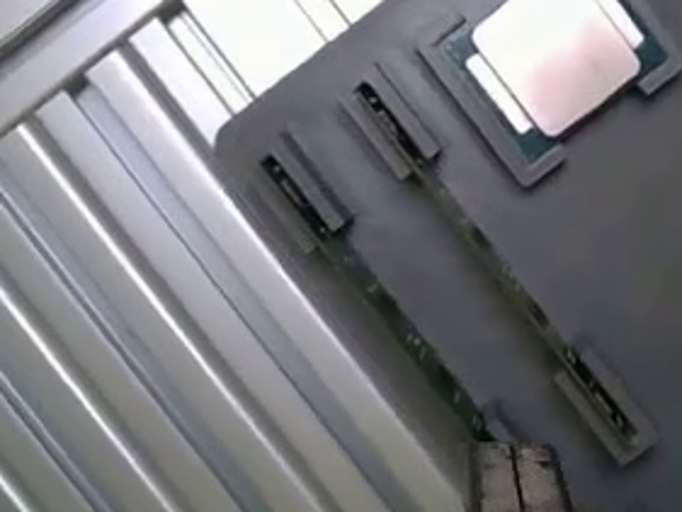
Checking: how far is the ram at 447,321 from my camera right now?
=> It's about 31.0 cm away.
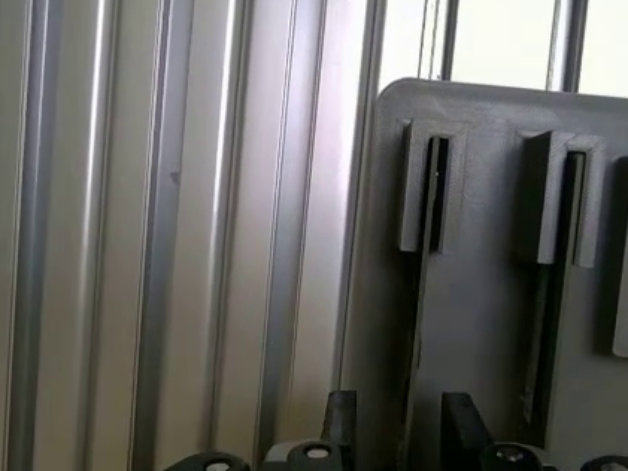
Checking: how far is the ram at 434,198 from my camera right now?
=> It's about 15.7 cm away.
